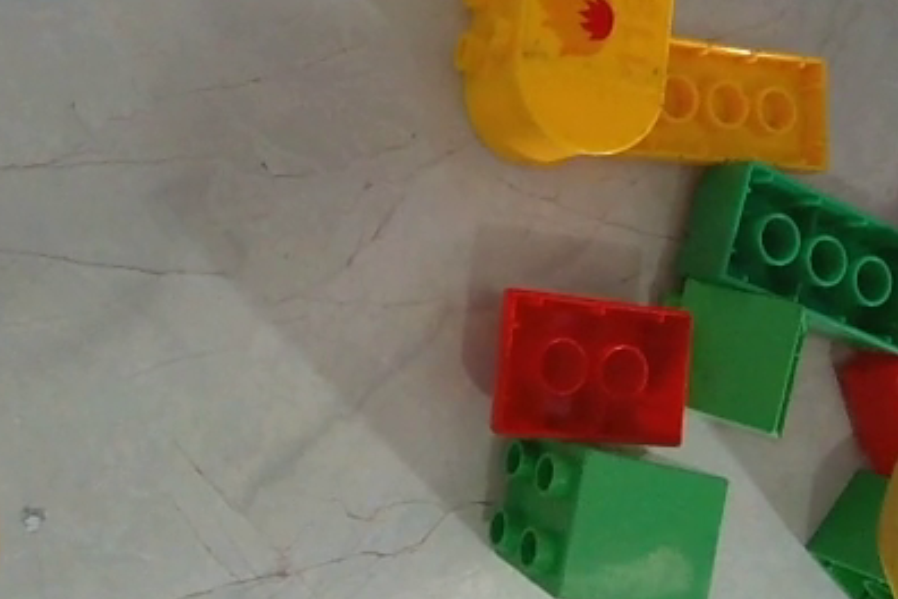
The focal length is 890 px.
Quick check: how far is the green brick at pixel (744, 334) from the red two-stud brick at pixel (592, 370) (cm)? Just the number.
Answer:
4.1
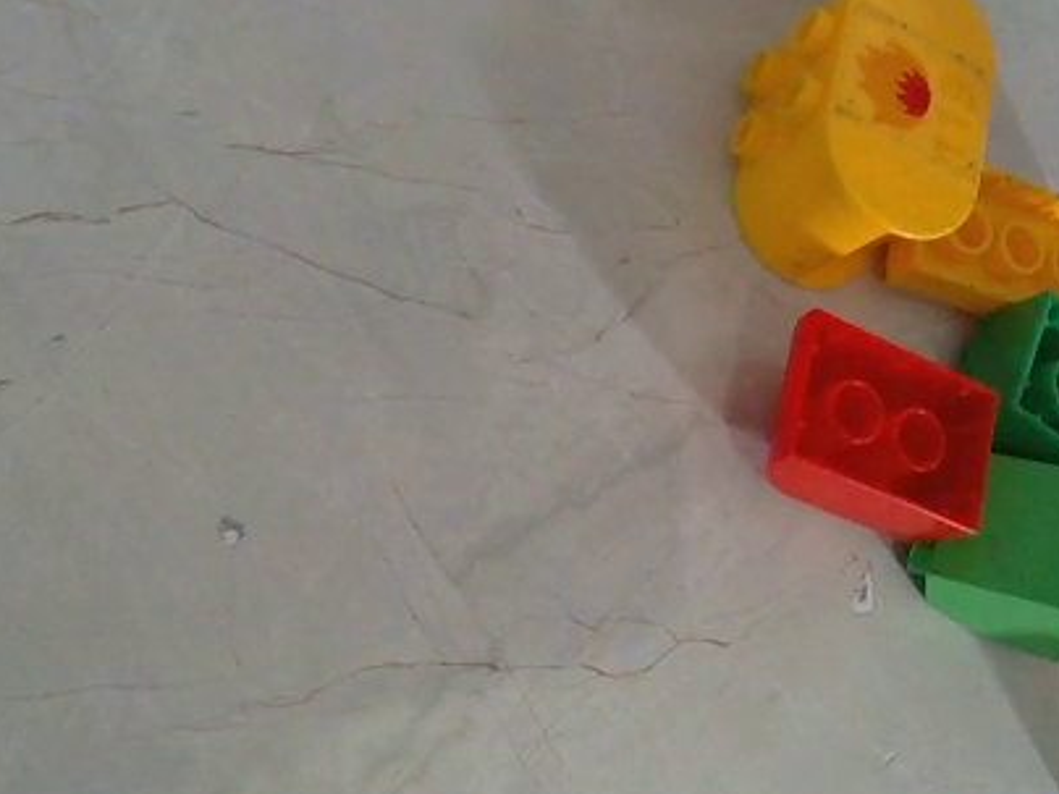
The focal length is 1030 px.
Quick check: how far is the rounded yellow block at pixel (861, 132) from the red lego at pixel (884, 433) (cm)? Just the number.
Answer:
5.9
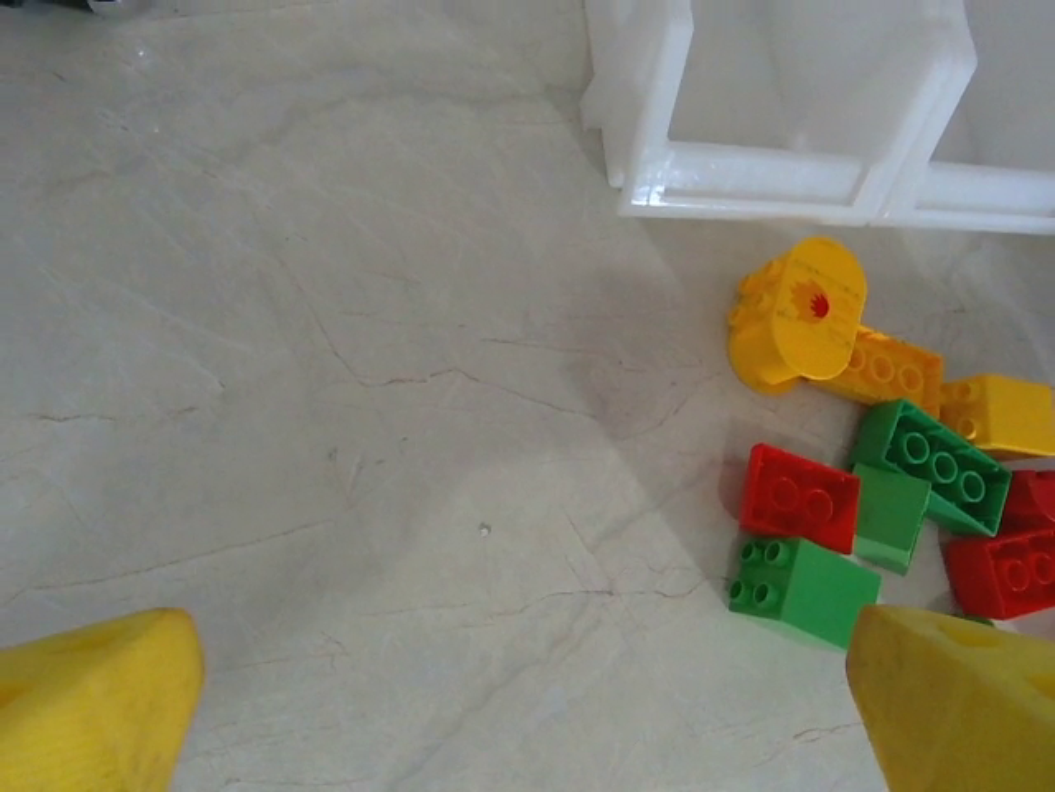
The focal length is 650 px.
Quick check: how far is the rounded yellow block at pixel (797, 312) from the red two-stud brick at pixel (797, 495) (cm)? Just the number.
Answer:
7.2
